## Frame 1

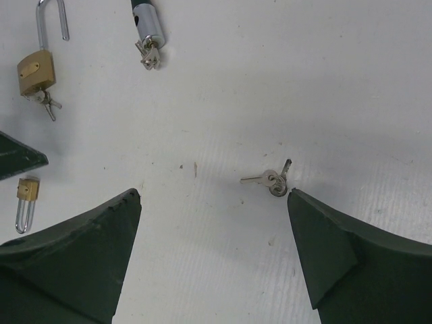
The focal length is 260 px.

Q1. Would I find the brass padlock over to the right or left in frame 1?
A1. left

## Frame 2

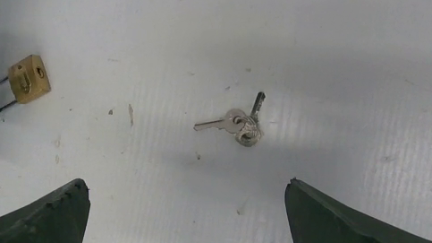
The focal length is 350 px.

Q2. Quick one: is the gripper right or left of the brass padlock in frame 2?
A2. right

